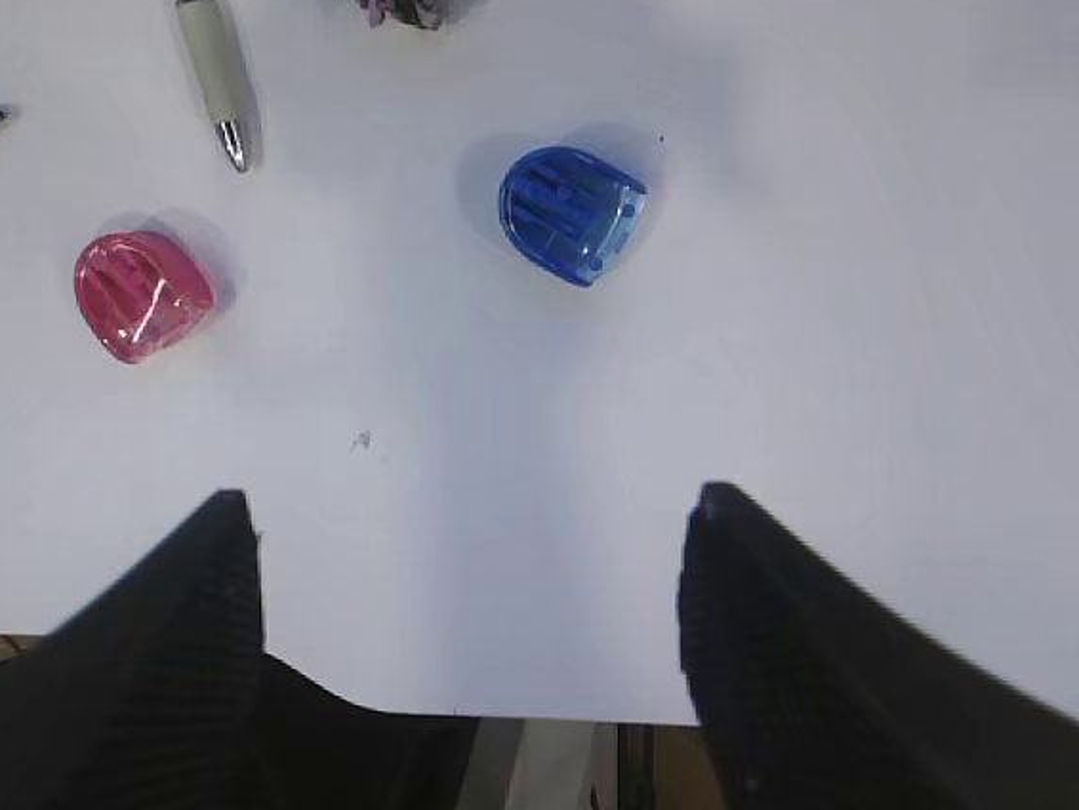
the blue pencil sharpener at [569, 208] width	40 mm
